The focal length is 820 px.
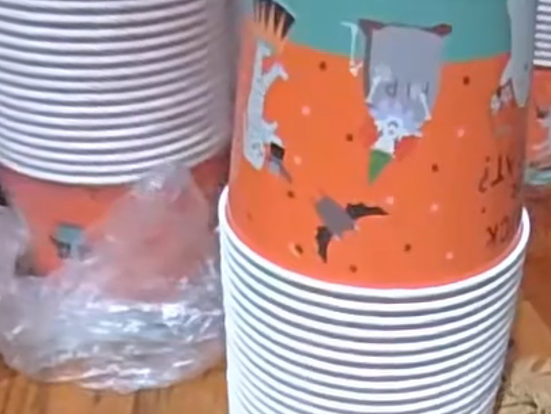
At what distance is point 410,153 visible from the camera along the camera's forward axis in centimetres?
35.4

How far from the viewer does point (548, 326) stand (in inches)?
24.80

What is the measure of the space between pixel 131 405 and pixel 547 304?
13.35 inches

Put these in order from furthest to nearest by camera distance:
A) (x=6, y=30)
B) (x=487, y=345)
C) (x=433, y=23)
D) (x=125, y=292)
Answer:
(x=125, y=292)
(x=6, y=30)
(x=487, y=345)
(x=433, y=23)

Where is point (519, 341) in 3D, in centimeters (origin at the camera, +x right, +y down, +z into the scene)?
(18.9, 10.4, 61.3)

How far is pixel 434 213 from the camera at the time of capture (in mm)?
367

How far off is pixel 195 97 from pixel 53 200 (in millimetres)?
121

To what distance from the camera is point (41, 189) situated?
574 millimetres

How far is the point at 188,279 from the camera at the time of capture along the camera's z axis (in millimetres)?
583

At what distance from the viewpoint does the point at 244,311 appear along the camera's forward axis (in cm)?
46.2

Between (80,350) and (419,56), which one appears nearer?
(419,56)

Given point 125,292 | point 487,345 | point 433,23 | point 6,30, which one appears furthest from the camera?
point 125,292

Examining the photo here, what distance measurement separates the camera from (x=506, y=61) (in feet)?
1.155

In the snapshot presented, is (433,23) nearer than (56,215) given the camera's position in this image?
Yes

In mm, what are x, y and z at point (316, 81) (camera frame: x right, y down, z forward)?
(18, -53, 352)

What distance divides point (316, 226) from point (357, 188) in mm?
28

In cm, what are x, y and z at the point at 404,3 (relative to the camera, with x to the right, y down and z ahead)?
(5.3, -8.2, 33.5)

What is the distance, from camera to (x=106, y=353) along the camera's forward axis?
578 mm

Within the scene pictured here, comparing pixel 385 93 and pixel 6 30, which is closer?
pixel 385 93

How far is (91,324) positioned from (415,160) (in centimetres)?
30.7

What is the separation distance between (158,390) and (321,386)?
15.7cm

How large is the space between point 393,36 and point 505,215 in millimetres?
111

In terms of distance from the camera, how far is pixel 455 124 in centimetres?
35.2
